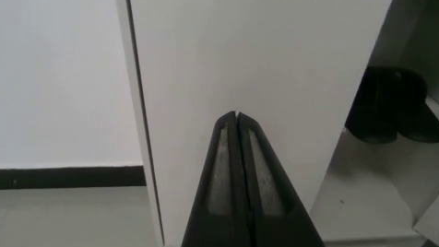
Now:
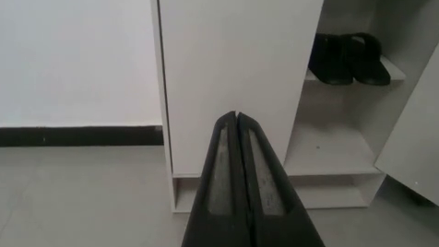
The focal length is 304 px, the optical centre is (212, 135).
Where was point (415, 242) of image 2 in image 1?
out of view
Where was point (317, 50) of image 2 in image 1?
hidden
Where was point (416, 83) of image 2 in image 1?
out of view
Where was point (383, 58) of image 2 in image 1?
[428, 100]
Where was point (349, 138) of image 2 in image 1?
[378, 188]
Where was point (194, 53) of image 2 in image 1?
[185, 117]
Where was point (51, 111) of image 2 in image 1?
[20, 151]
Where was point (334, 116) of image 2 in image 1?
[358, 158]
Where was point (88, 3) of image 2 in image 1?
[55, 28]
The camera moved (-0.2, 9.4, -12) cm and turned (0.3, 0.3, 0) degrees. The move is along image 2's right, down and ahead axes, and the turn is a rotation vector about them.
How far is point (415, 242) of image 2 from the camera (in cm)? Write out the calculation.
Match in image 1: out of view, so can't triangulate
Estimated depth ≈ 63.1 cm
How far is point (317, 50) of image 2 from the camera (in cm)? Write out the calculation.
Match in image 1: hidden, so can't triangulate
Estimated depth ≈ 55.3 cm
